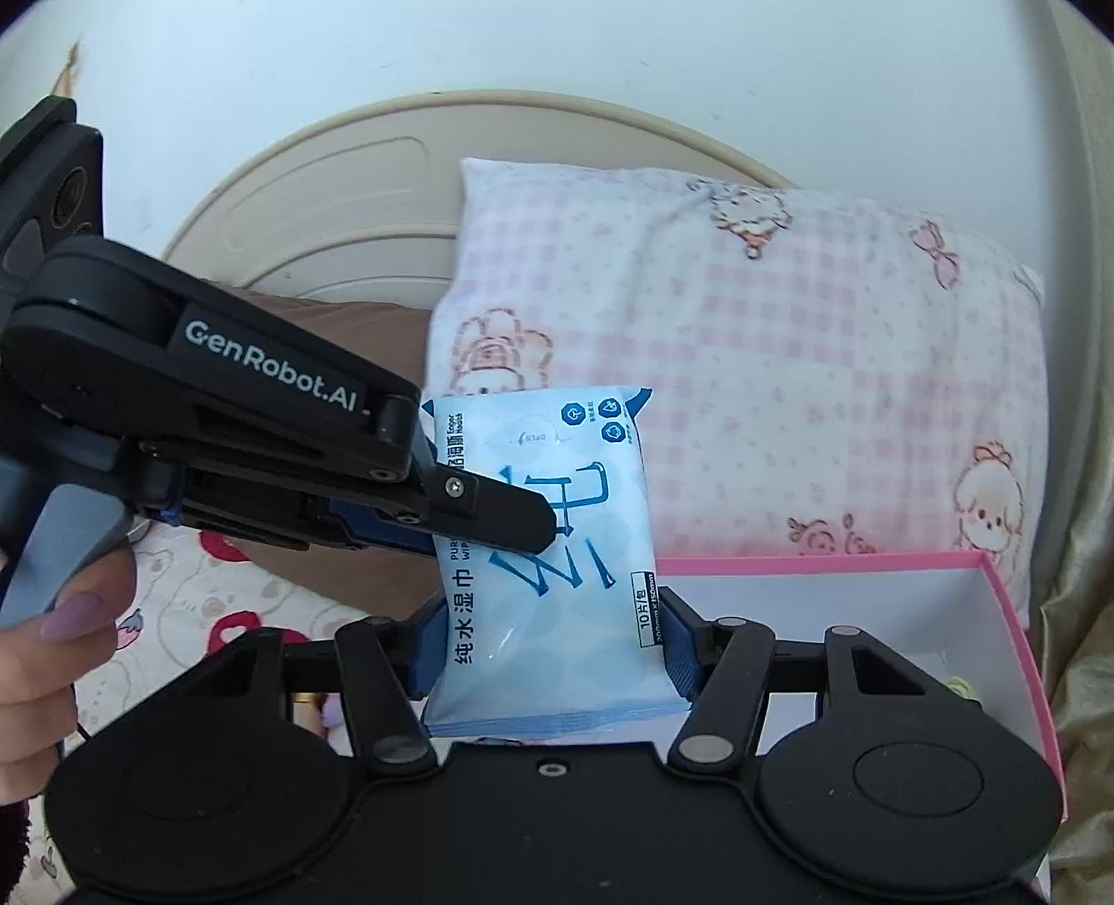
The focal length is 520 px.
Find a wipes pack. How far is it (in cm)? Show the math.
Position in the image: (555, 639)
Edge pixels: (441, 572), (653, 555)
Size in the image = √((653 − 441)² + (572 − 555)²) = 213 px
Physical size ≈ 5.5 cm
Depth = focal length × physical size / size in the image = 520 × 5.5 / 213 = 13.4 cm
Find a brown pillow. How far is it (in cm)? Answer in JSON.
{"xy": [384, 583], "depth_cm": 48.2}
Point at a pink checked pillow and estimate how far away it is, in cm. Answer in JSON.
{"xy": [841, 359], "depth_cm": 38.4}
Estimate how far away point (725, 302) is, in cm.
40.6
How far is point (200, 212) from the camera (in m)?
0.632
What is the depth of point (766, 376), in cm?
40.1
